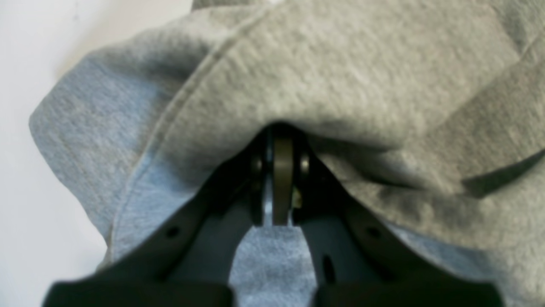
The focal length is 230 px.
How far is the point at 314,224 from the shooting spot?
8.6 cm

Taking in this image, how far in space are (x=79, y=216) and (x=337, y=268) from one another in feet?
0.571

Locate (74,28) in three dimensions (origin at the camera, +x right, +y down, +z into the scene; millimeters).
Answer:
(-106, -66, 119)

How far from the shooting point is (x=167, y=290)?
0.041 metres

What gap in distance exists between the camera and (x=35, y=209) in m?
0.165

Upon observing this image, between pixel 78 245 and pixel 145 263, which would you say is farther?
pixel 78 245

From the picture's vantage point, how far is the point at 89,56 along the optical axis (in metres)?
0.113

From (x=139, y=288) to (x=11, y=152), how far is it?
0.656 ft

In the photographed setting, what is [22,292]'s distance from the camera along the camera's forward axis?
0.200m

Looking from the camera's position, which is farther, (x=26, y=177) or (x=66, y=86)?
(x=26, y=177)

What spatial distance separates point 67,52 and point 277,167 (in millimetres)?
134

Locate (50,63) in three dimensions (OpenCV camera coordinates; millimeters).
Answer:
(-128, -52, 129)

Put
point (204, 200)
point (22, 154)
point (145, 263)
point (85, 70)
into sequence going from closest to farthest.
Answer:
point (145, 263)
point (204, 200)
point (85, 70)
point (22, 154)

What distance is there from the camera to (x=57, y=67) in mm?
128

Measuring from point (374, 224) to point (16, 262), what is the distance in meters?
0.286

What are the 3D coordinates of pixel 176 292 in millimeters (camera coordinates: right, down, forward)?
(-18, 25, 41)

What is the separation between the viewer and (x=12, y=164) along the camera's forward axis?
0.160 m

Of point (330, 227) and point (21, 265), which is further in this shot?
point (21, 265)

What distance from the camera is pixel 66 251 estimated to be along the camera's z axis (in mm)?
167

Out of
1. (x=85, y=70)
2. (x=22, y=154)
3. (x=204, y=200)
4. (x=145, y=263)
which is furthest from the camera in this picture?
(x=22, y=154)

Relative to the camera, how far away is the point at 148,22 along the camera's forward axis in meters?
0.107

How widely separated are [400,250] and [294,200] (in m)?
0.044
